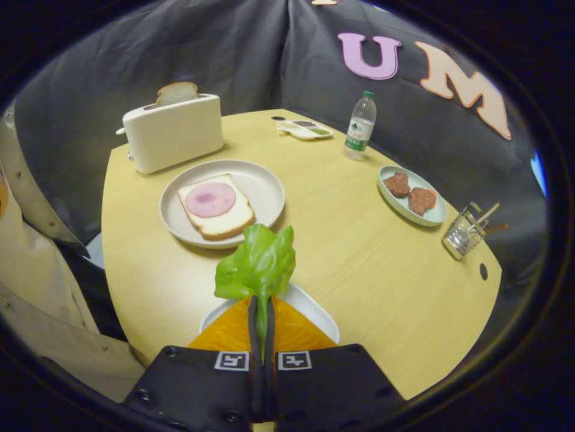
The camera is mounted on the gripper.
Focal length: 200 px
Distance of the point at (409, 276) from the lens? approx. 263 mm
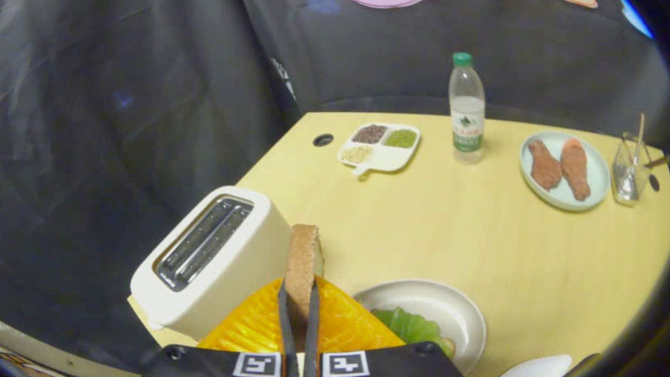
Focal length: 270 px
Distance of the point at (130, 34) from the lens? approx. 444 mm
